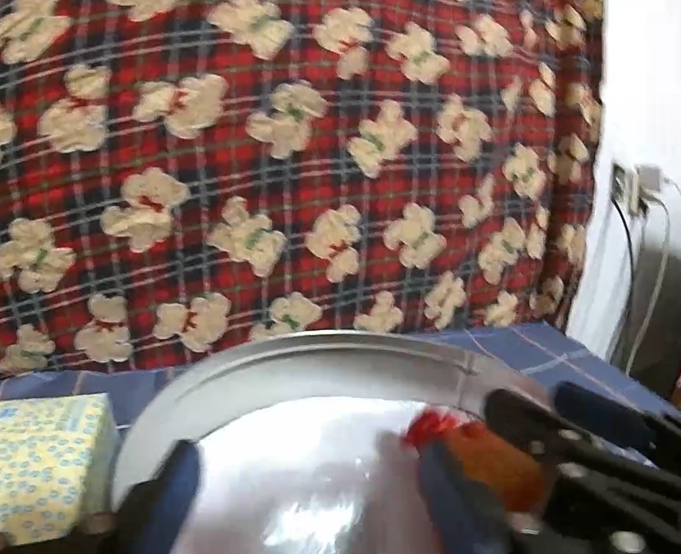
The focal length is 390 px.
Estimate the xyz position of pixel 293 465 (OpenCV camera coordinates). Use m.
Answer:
(-0.030, 0.122, 0.230)

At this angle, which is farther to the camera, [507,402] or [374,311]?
[374,311]

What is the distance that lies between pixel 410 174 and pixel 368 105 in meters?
0.088

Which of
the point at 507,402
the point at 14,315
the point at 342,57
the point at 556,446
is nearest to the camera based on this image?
the point at 556,446

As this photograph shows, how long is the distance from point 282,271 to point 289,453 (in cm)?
19.2

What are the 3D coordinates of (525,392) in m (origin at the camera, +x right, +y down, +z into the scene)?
(0.135, 0.078, 0.249)

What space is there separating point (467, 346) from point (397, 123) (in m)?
0.272

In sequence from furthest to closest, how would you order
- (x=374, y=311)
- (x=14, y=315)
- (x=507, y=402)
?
(x=374, y=311) > (x=14, y=315) > (x=507, y=402)

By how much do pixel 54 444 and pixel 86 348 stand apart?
18.8cm

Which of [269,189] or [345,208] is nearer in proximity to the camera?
[269,189]

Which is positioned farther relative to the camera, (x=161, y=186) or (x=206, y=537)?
(x=161, y=186)

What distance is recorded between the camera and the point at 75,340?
30.3cm

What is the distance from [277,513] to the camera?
189 mm

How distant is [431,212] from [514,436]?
1.101 ft

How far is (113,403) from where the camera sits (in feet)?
0.920

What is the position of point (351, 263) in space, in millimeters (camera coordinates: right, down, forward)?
(12, -14, 414)

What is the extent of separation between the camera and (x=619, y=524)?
0.202 feet

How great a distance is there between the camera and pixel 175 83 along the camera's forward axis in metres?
0.278

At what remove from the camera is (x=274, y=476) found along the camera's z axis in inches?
8.63

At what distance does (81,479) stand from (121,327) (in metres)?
0.212

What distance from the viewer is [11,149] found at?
0.221 meters

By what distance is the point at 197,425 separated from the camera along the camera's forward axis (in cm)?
23.5

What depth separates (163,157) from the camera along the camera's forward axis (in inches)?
11.57
